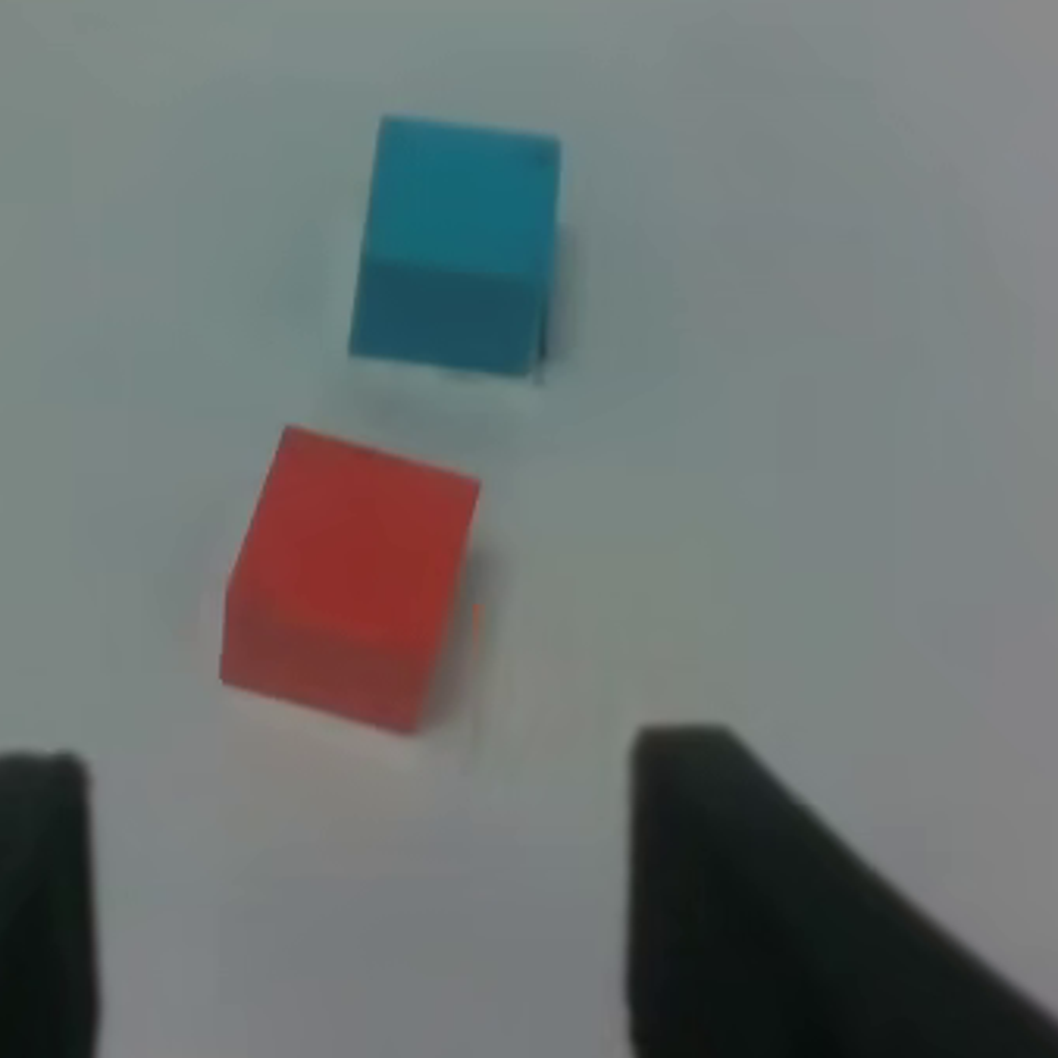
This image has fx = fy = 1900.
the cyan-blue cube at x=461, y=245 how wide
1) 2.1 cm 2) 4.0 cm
2

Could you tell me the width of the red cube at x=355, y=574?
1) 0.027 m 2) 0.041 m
2

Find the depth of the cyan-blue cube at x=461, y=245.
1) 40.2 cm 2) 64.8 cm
1

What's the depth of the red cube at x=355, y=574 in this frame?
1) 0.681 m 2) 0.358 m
2

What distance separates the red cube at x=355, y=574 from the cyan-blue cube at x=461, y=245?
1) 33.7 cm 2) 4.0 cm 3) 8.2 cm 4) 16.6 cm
3

